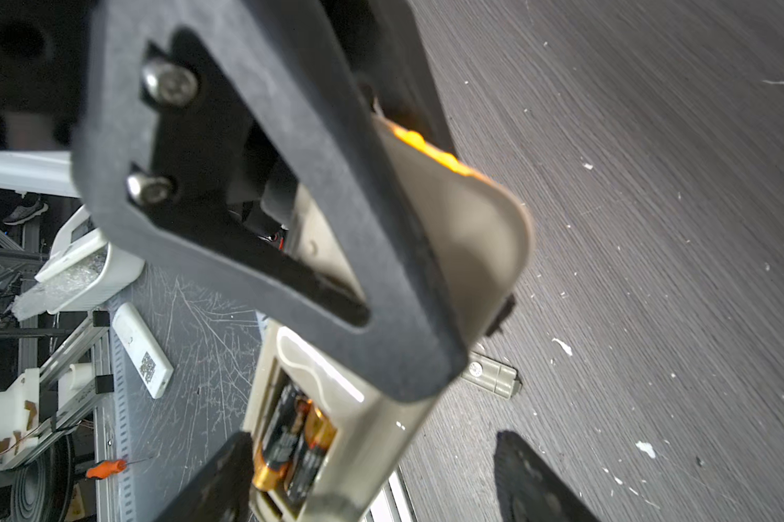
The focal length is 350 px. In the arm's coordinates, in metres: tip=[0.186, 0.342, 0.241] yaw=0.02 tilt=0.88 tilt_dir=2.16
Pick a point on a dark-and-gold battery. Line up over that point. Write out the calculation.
Dark-and-gold battery: at (285, 426)
Going straight down, the gripper lands at: (371, 449)
Error right in the image ≈ -0.021 m
Error up in the image ≈ 0.005 m
Image right, in the arm's axes = (cos(yaw), sin(yaw)) = (cos(0.02), sin(0.02)) = (1.000, 0.020)
Image up, in the arm's axes = (-sin(yaw), cos(yaw)) = (-0.020, 1.000)
Move = error right * image right + error up * image up = -0.021 * (1.000, 0.020) + 0.005 * (-0.020, 1.000) = (-0.021, 0.005) m
Goal = tip + move = (0.186, 0.342) + (-0.021, 0.005) = (0.165, 0.347) m
Distance to move = sqrt((-0.021)^2 + 0.005^2) = 0.022 m
Lined up to begin with (within 0.02 m)? 0.022 >= 0.02, so no
